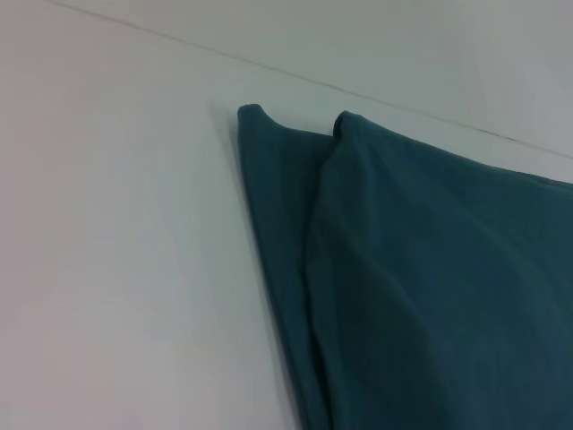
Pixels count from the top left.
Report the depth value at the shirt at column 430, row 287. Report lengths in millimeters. Somewhere near 290 millimeters.
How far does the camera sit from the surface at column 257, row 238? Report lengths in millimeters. Approximately 262 millimeters.
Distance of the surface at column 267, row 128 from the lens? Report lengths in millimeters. Maybe 310 millimeters.
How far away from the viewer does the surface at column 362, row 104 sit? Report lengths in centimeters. It's about 38.4 centimeters away.
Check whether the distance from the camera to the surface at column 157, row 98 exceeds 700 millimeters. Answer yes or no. No.
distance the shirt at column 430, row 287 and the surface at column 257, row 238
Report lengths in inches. I get 3.9 inches.
